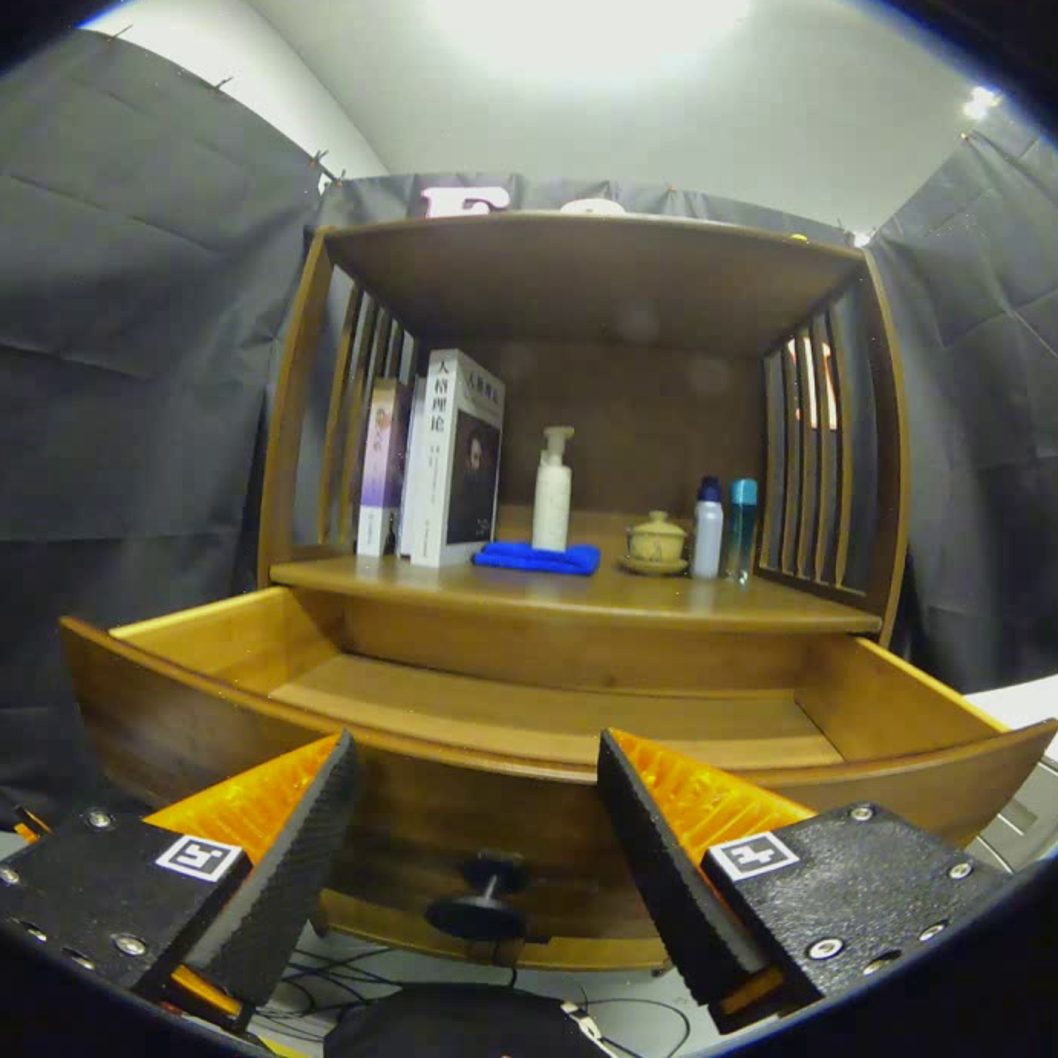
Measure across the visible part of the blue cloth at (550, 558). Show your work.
True size ~ 13.9 cm
Edge pixels: (475, 555), (597, 560)
Apparent size = sqrt((597 - 475)**2 + (560 - 555)**2) = 122 px
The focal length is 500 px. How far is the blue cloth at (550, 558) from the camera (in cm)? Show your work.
Depth = focal length * true size / apparent size = 500 * 13.9 / 122 = 57.0 cm
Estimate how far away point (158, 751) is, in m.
0.207
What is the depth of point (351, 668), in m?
0.470
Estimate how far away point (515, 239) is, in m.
0.415
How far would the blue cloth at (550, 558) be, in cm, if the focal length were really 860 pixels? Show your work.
Depth = focal length * true size / apparent size = 860 * 13.9 / 122 = 98.0 cm
